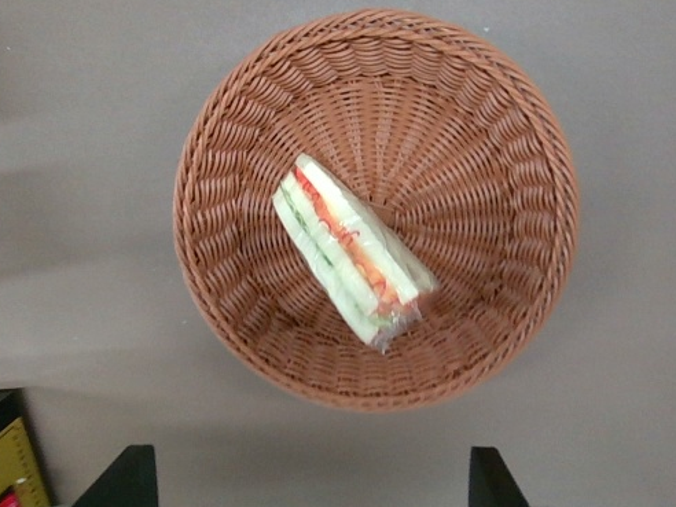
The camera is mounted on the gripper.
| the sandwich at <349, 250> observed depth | 348 millimeters |
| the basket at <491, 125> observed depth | 395 millimeters |
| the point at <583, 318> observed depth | 448 millimeters |
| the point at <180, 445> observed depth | 508 millimeters |
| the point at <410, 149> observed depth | 405 millimeters |
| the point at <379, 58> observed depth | 380 millimeters |
